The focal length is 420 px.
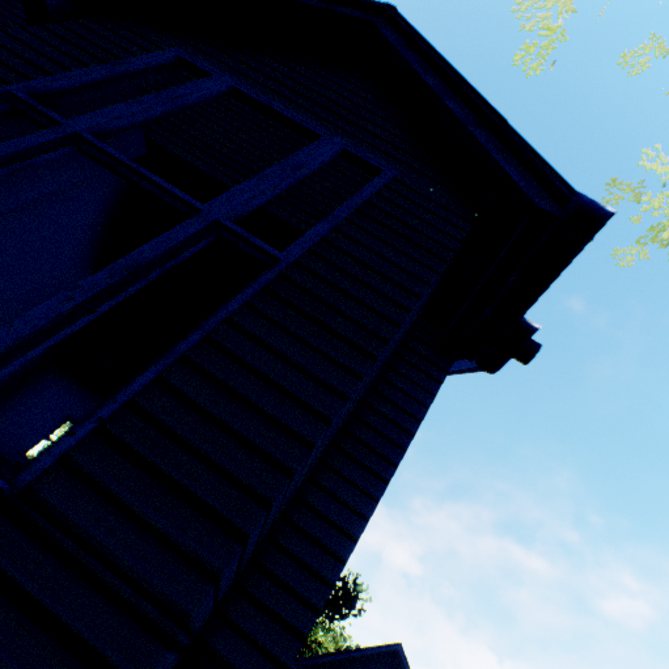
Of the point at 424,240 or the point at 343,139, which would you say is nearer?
the point at 424,240

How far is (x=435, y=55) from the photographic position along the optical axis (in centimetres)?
404

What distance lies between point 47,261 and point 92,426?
40.1ft

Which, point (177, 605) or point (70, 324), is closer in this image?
point (177, 605)

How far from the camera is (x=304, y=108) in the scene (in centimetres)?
411

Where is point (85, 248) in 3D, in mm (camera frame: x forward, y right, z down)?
(12529, -7297, -2505)

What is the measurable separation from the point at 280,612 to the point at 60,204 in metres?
12.1

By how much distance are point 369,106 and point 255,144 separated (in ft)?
6.10

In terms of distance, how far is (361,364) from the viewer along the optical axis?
2336mm

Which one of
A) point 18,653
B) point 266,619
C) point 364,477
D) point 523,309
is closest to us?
point 18,653

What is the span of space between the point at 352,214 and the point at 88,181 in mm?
11067

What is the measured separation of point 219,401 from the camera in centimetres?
199

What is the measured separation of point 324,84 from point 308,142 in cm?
155

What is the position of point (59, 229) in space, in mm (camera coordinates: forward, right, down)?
(11457, -7354, -2774)

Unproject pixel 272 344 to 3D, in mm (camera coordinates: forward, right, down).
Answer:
(2276, -332, 62)

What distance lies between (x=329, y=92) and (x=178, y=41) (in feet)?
5.10

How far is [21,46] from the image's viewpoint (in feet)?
11.7

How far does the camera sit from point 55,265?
470 inches

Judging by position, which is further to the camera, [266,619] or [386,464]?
[386,464]

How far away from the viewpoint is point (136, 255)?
2433 mm

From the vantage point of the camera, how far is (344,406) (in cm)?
224

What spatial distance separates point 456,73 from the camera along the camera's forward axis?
152 inches

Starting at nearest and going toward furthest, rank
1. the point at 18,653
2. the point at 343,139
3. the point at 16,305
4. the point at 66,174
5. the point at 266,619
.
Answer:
the point at 18,653 < the point at 266,619 < the point at 343,139 < the point at 66,174 < the point at 16,305
